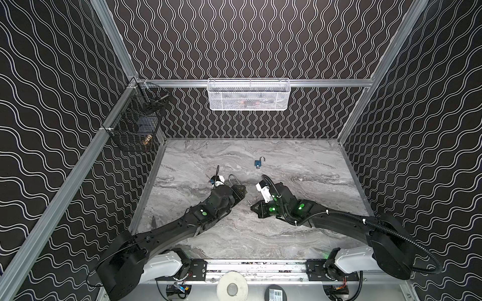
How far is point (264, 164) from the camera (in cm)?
110.0
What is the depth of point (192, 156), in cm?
114.5
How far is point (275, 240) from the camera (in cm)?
83.9
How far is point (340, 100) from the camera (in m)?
1.052
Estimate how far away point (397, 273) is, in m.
0.442
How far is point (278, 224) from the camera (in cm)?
88.1
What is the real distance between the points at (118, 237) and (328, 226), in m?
0.549
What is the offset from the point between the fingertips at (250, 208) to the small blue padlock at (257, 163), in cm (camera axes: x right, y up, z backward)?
5.4, 18.6, -27.3
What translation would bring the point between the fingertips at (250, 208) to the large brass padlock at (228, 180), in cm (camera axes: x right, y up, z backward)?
-11.3, 9.0, -24.1
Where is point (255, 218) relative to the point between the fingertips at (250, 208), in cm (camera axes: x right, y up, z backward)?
2.9, -7.2, -8.8
